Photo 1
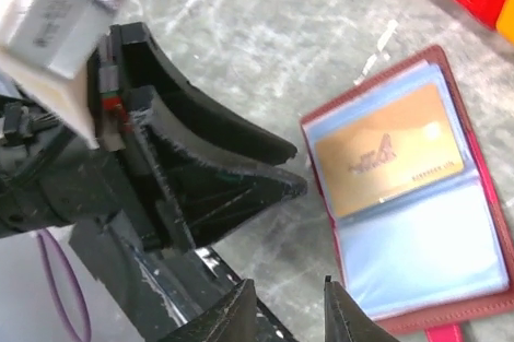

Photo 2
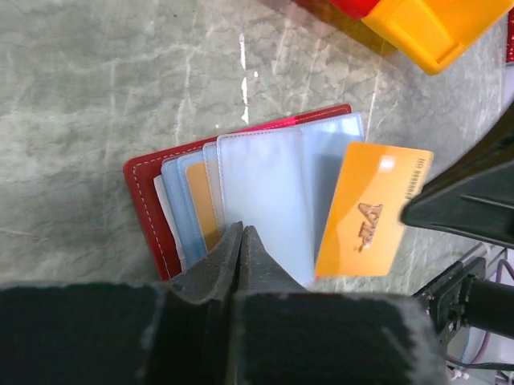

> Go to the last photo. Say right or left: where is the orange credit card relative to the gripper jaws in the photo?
Right.
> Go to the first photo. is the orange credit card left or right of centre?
Right.
